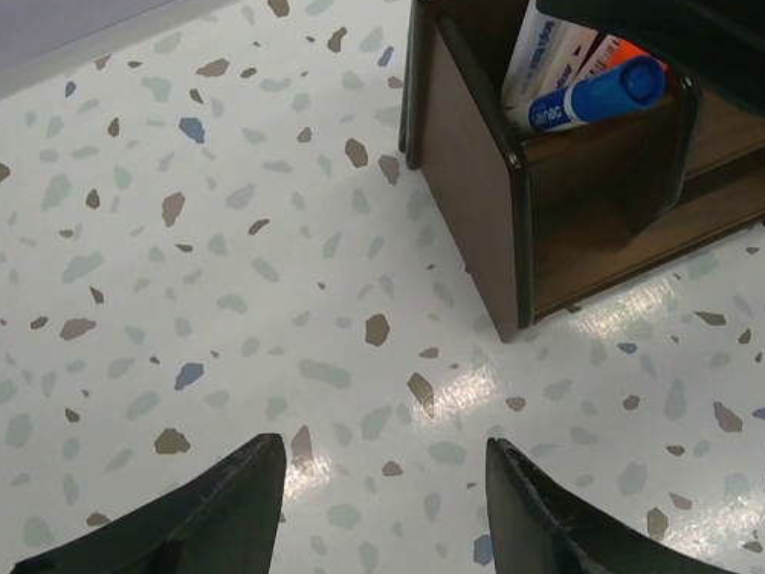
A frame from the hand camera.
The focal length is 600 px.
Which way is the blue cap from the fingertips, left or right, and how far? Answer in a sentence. The lateral offset of the blue cap from the gripper fingertips is 8.1 centimetres right.
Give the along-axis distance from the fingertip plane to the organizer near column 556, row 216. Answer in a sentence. Depth-wise, along the approach, the organizer lies in front of the fingers by 17.6 centimetres.
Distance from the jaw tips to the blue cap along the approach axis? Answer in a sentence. Measured along the approach axis, the fingertips are short of the blue cap by 11.7 centimetres.
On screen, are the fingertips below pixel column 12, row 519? No.
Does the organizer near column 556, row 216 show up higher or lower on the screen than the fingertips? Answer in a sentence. In the picture, the organizer near column 556, row 216 appears higher than the fingertips.
